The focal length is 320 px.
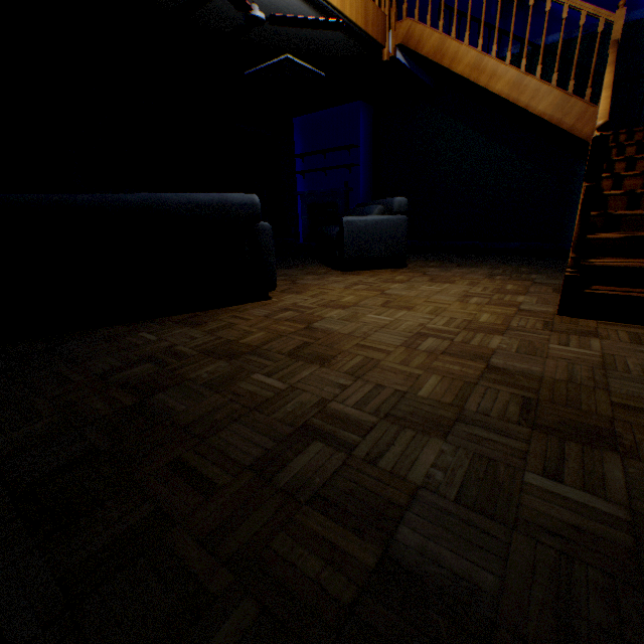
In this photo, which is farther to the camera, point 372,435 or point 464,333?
point 464,333

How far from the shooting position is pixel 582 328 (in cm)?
221

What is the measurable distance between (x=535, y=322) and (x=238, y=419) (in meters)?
2.20

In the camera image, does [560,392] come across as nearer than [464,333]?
Yes

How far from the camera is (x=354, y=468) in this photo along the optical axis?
1066mm

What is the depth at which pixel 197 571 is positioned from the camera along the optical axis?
773 millimetres

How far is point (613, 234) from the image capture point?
2.75m

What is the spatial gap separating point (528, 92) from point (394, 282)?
3241 millimetres

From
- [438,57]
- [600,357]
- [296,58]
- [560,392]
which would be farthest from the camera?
[296,58]

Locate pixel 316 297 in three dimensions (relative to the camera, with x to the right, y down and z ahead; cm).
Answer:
(-6, -25, 331)

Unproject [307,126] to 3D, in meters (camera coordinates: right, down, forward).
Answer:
(-0.37, -4.98, 8.19)

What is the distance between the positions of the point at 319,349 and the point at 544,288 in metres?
2.72

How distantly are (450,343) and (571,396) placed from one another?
707mm

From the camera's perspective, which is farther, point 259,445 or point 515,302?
point 515,302

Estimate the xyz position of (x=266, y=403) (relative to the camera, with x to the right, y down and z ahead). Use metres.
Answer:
(-0.25, 0.37, 1.46)

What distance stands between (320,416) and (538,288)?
3.10 m

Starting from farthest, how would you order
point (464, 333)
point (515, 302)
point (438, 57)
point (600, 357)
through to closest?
point (438, 57) → point (515, 302) → point (464, 333) → point (600, 357)

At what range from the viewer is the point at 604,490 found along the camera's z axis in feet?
3.12

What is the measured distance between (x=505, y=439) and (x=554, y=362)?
0.84m

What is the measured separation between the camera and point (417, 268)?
4801 mm

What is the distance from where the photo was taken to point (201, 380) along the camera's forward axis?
5.52ft

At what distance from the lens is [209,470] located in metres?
1.08

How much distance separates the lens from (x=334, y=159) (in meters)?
8.00
